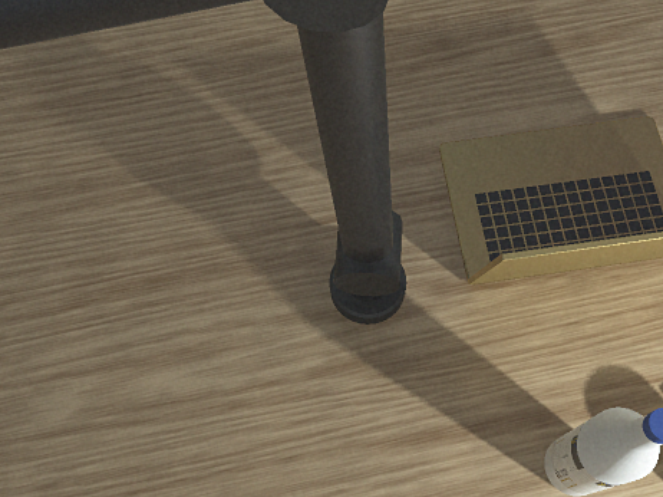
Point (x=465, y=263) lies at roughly 101 centimeters from the camera.
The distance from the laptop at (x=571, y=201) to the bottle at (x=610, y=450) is 44 centimeters.
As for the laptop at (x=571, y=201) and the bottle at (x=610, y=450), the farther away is the laptop.
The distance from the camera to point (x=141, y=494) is 91 centimeters.
